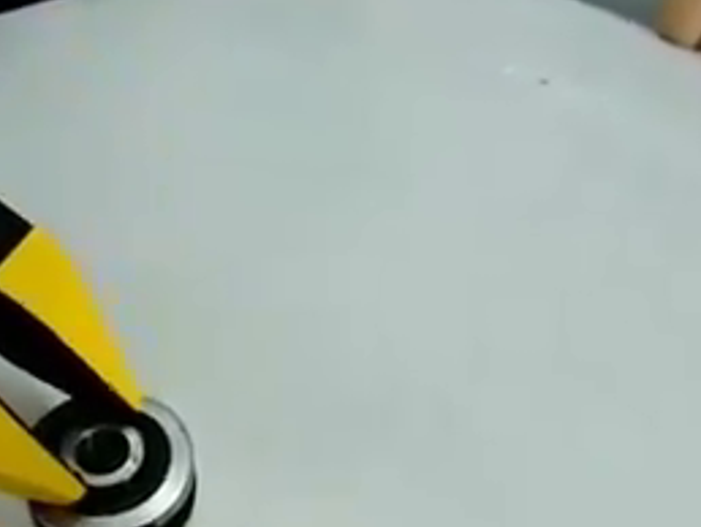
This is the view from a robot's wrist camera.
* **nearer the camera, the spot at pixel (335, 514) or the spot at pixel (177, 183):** The spot at pixel (335, 514)
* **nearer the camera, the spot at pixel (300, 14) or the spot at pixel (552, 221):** The spot at pixel (552, 221)
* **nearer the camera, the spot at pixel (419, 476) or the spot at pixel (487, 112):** The spot at pixel (419, 476)
